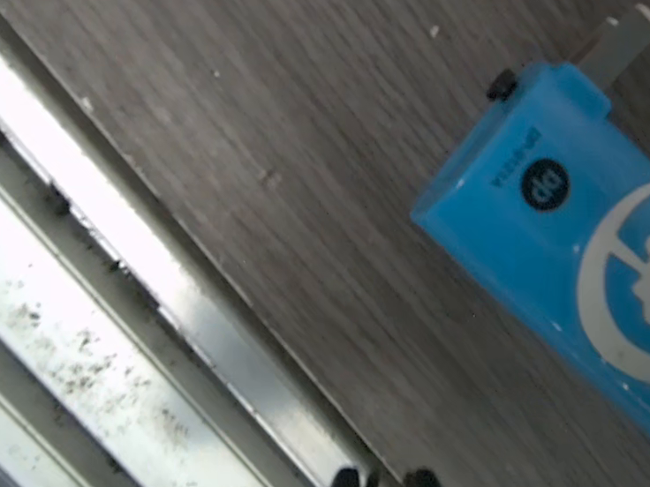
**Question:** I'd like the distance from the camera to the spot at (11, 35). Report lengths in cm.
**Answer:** around 11.6 centimeters

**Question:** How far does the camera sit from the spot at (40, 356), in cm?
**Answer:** around 13.4 centimeters

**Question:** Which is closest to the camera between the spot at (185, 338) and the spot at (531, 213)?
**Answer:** the spot at (531, 213)

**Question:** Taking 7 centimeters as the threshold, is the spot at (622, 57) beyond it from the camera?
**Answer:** yes

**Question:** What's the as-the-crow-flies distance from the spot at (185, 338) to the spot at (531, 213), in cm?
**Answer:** around 7.6 centimeters

